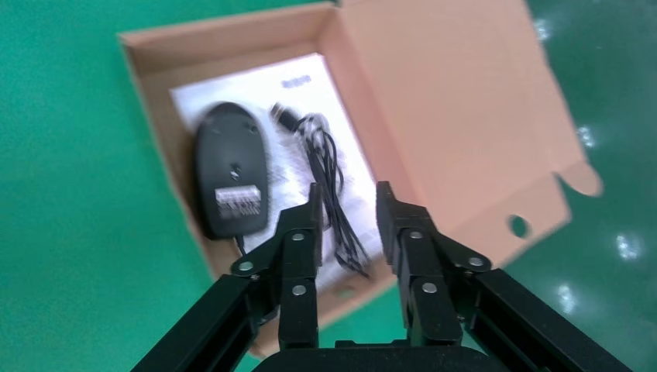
Estimate the true distance between the point at [232, 139] and the point at [253, 308]. In centimetres, please. Roughly is fine.
Around 21 centimetres

Which object has the greater depth, the point at [232, 139] or the point at [253, 308]?
The point at [232, 139]

How far off is the mouse at [231, 167] from whoever took this picture, in centimetres? Roughly is fine.
Around 28 centimetres

Between the mouse at [231, 167] and the point at [88, 131], how far is it, in centimetres? Roughly is fine.
Around 11 centimetres

